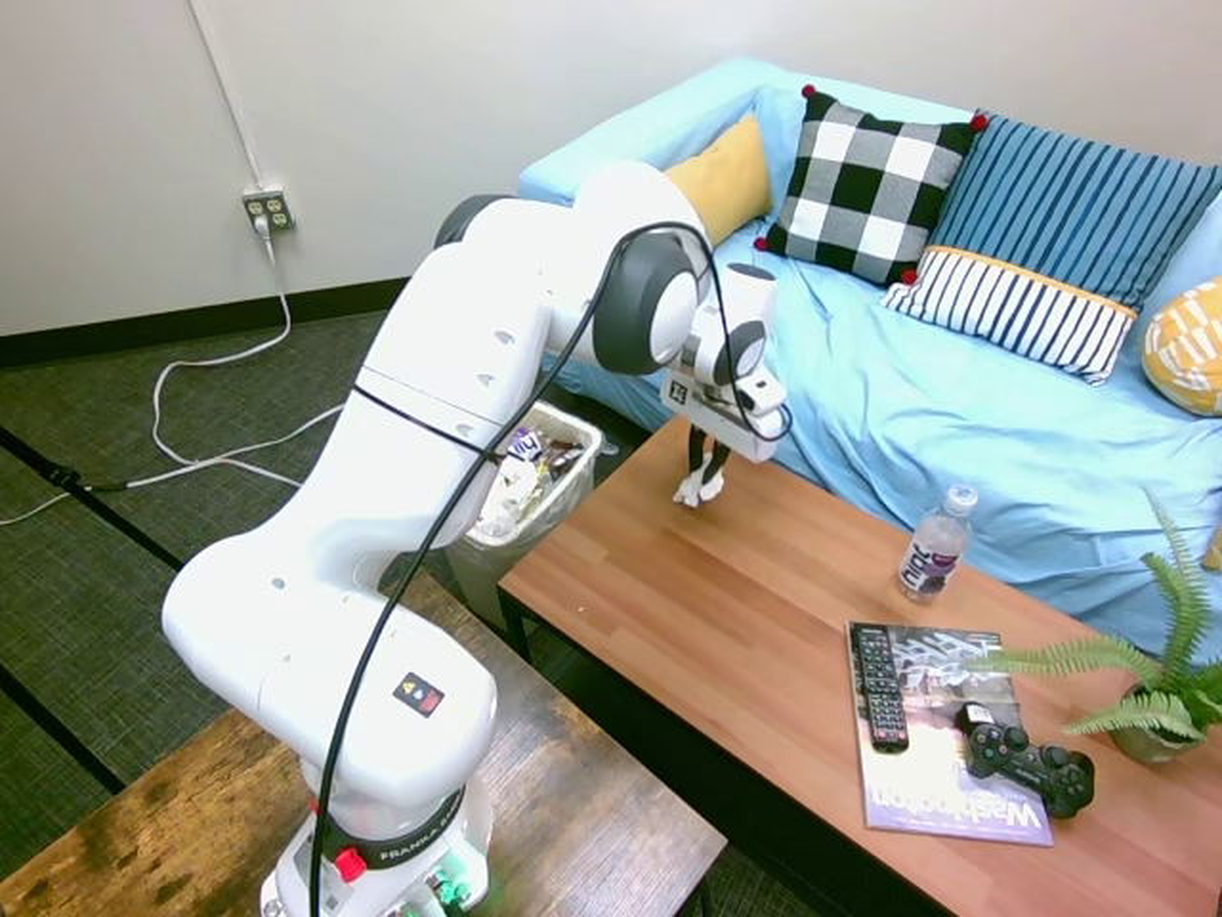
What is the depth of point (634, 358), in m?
0.530
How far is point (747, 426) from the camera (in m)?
1.040
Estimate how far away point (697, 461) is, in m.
1.151
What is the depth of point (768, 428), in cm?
101.8
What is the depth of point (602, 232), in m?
0.539
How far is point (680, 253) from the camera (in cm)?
54.0
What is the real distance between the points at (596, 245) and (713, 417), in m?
0.579
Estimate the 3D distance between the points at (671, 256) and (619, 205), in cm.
10.2
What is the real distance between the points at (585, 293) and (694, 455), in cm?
65.0
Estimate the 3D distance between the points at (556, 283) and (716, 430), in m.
0.590
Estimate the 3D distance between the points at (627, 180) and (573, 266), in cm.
12.5
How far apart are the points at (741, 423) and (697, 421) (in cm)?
8.2
